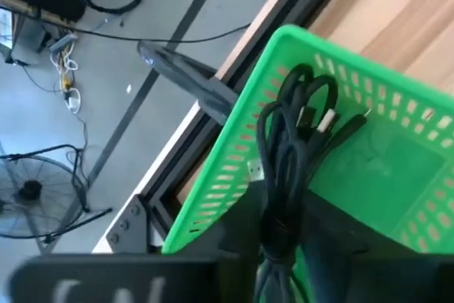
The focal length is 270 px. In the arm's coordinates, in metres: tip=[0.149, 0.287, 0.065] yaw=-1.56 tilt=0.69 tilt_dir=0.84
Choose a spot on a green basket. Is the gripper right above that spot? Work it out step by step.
Green basket: pixel (405, 168)
Going straight down, the gripper lands at: (333, 192)
Offset right in the image ≈ 0.041 m
Offset up in the image ≈ 0.014 m
Image right, in the arm's axes = (cos(yaw), sin(yaw)) = (cos(-1.56), sin(-1.56)) = (0.011, -1.000)
Image up, in the arm's axes = (-sin(yaw), cos(yaw)) = (1.000, 0.011)
Move = offset right × image right + offset up × image up = 0.041 × (0.011, -1.000) + 0.014 × (1.000, 0.011) = (0.014, -0.041) m
Goal = tip + move = (0.149, 0.287) + (0.014, -0.041) = (0.163, 0.246) m
Distance to move = √(0.014² + (-0.041)²) = 0.043 m
Lined up (within 0.02 m)? 0.043 ≥ 0.02, so no
